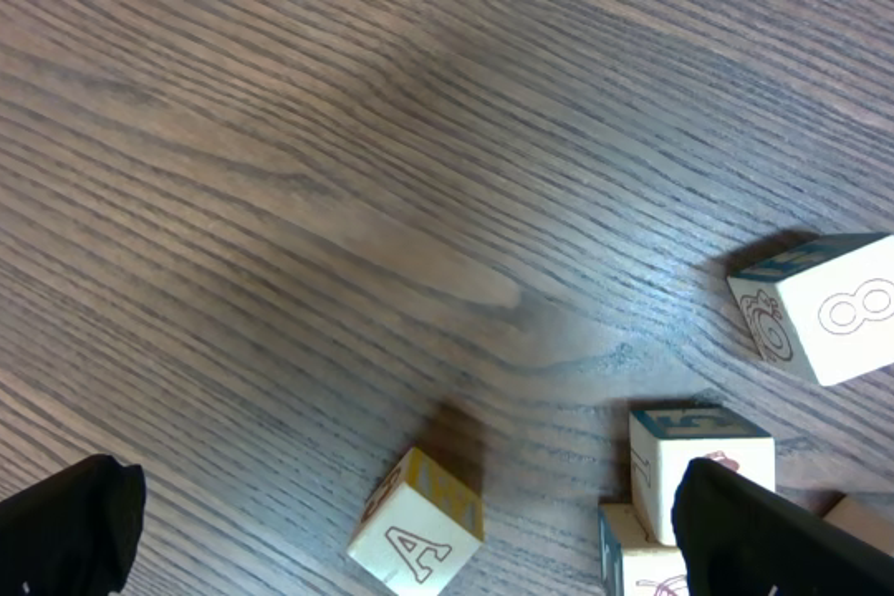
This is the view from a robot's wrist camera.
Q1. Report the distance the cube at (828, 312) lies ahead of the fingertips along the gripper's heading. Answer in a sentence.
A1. In the gripper's forward direction, the gap from the tips to the cube at (828, 312) measures 51 millimeters.

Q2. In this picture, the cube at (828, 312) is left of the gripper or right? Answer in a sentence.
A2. For alignment with the cube at (828, 312), the direction of travel is right.

